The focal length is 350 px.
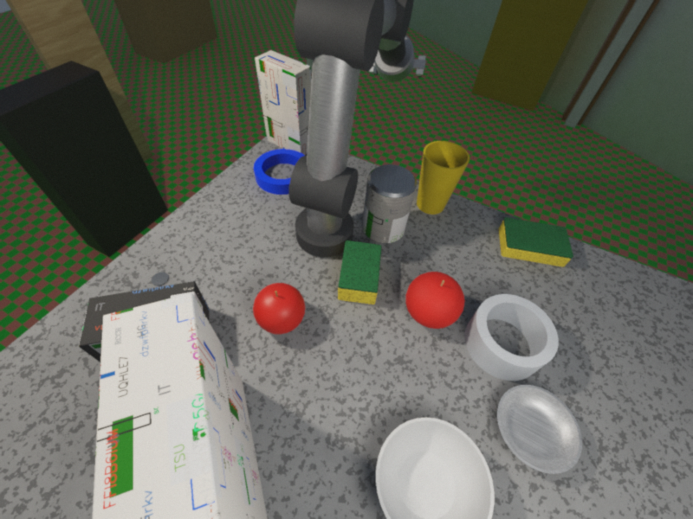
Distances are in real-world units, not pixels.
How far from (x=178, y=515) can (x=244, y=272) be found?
37.5 centimetres

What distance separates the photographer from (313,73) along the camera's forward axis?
407 mm

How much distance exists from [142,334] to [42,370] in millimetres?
306

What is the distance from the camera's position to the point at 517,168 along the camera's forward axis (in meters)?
2.24

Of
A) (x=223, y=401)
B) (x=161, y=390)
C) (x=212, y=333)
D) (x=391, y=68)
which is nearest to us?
(x=161, y=390)

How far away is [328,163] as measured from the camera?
45.6 centimetres

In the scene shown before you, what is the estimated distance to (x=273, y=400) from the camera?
0.43m

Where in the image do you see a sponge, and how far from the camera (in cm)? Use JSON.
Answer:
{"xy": [359, 272], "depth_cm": 50.3}

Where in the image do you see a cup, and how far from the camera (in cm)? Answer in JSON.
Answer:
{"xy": [440, 177], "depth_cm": 55.9}

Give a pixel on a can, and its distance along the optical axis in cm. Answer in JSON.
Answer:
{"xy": [388, 202], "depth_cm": 51.1}

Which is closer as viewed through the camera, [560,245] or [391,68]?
[560,245]

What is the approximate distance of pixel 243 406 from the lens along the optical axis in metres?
0.40

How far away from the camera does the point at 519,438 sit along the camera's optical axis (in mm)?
411

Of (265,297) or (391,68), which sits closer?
(265,297)

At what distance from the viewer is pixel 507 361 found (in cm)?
42.2

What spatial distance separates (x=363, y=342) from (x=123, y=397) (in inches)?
11.94

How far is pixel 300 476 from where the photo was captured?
0.38m

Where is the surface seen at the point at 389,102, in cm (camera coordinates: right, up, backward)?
(32.3, 118.5, -265.7)

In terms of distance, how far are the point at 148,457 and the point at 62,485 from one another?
0.27m

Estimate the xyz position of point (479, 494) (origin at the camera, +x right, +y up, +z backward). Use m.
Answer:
(0.135, -0.240, -0.359)
